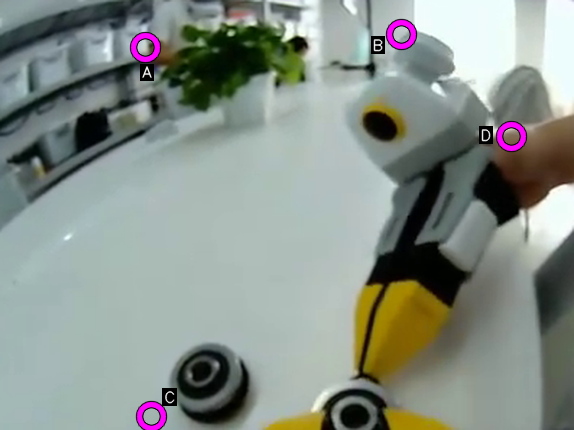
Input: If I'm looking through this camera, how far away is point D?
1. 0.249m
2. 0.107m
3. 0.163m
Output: 3
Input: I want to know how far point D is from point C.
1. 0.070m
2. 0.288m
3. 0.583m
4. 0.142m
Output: 2
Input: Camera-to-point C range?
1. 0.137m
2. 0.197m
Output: 1
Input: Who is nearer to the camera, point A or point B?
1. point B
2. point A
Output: 2
